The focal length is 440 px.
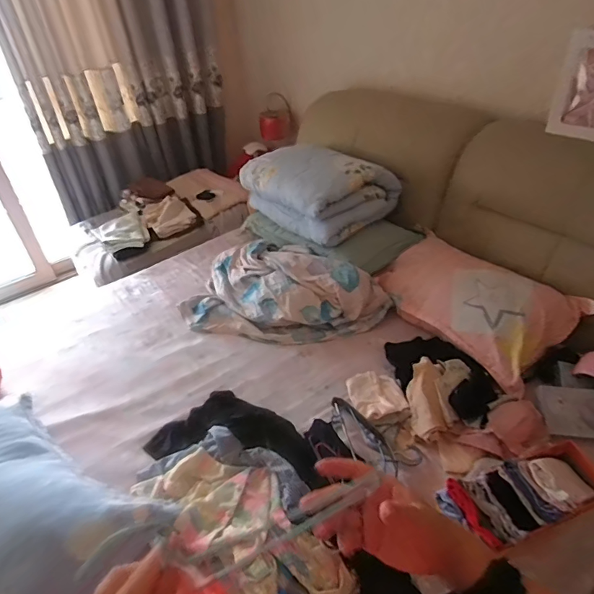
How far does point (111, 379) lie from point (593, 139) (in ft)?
5.861

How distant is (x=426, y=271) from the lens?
1623 mm

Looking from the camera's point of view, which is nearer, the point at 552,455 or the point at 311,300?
the point at 552,455

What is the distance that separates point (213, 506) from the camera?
1036 mm

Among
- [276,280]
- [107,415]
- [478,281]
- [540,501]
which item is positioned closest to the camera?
[540,501]

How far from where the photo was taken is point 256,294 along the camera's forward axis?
169.4 centimetres

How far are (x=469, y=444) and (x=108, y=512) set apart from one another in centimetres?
90.5

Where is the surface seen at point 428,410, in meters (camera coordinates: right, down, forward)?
(0.363, 0.314, 1.241)

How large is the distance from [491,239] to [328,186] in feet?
2.127

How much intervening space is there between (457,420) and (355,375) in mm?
337

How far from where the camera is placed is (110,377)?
4.914ft

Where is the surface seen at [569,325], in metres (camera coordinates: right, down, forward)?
(0.868, 0.092, 1.445)

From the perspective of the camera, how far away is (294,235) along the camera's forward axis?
1.841 m

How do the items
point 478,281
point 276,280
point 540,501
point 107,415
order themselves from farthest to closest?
point 276,280 > point 478,281 > point 107,415 > point 540,501

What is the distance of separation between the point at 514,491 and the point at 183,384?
97.5cm

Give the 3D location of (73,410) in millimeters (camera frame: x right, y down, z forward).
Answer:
(-707, 358, 1377)

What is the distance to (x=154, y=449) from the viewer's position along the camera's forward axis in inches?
50.77

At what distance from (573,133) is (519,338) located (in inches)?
28.54

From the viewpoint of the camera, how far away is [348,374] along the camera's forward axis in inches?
57.69

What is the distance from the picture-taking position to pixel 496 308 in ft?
4.765

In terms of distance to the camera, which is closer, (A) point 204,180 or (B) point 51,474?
(B) point 51,474

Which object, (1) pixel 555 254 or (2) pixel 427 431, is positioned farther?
(1) pixel 555 254

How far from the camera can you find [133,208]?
8.347 ft
